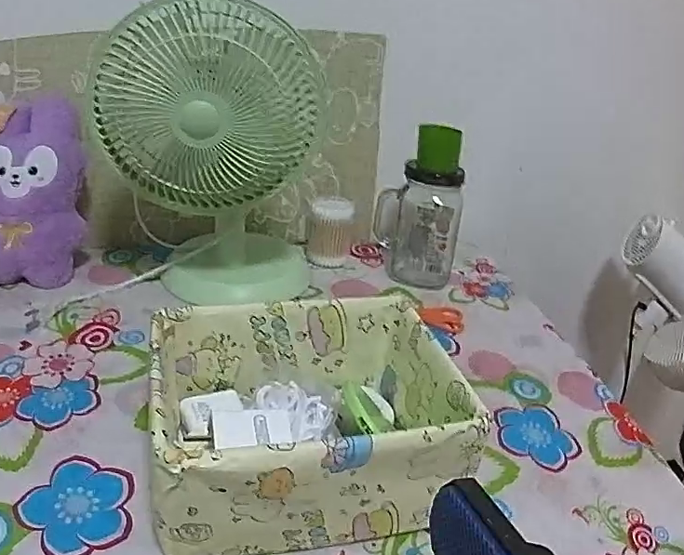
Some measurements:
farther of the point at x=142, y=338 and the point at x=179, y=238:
point at x=179, y=238
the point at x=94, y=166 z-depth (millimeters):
662
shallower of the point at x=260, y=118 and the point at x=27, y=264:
point at x=260, y=118
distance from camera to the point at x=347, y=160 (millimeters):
754
